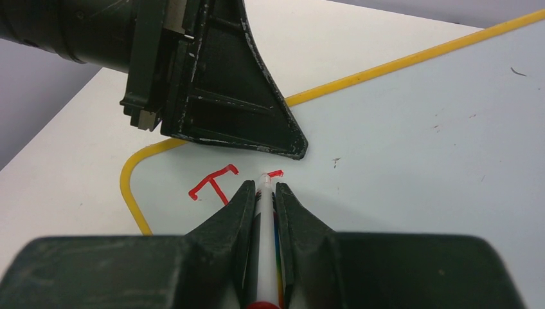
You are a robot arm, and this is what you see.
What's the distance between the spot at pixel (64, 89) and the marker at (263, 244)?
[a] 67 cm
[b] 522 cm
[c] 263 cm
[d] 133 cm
[a] 67 cm
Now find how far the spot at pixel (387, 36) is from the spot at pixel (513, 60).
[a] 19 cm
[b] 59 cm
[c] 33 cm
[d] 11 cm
[c] 33 cm
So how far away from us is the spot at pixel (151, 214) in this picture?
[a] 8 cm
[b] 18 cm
[b] 18 cm
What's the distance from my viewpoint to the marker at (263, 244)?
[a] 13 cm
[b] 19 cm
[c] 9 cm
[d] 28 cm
[c] 9 cm
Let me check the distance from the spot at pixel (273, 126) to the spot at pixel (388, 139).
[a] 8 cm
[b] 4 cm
[a] 8 cm
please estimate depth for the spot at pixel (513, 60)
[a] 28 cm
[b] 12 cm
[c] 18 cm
[c] 18 cm
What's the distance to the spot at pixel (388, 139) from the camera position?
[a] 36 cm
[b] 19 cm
[b] 19 cm
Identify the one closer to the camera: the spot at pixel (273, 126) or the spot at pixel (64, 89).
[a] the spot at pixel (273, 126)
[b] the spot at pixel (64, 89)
[a] the spot at pixel (273, 126)
